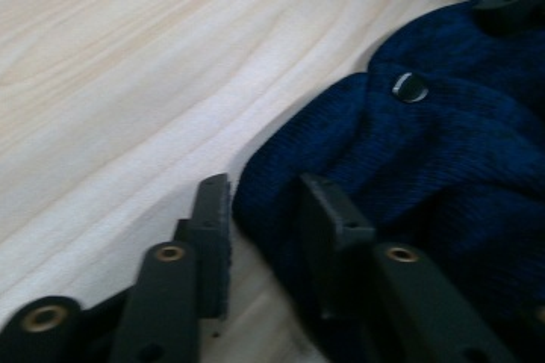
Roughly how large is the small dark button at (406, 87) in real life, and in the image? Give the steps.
Physical size ≈ 1.1 cm
Edge pixels: (392, 87), (427, 87)
Size in the image = 427 - 392 = 35 px
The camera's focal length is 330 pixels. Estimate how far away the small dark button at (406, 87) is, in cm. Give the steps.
Distance = focal length · physical size / size in the image = 330 · 1.1 / 35 = 10.4 cm
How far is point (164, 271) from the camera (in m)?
0.064
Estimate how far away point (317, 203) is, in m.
0.083
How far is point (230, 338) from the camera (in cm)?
10.2
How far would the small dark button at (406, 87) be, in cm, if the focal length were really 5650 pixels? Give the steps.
Distance = focal length · physical size / size in the image = 5650 · 1.1 / 35 = 177.6 cm
